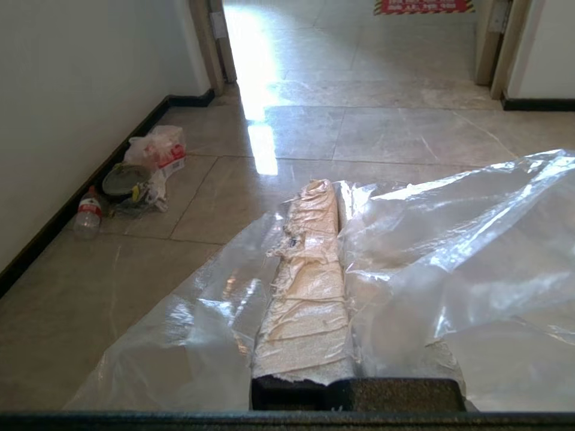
Depth check: is point (243, 127) in front of point (130, 286) from the camera's point of view?
Answer:
No.
What distance is point (199, 35) from the camera at? Round it. Tell me briefly.
Answer:
Close to 1.6 m.
Am I right that point (399, 160) is closer to the camera than point (141, 103), or not?
Answer:
Yes.
Estimate how far from the lens point (569, 37) is. Round it. Answer in a sentence.
Answer:
It's roughly 1.2 m from the lens.
Checking: how far is point (30, 267) from my camera right now? Round it. Answer in a sentence.
Answer:
It's roughly 1.1 m from the lens.
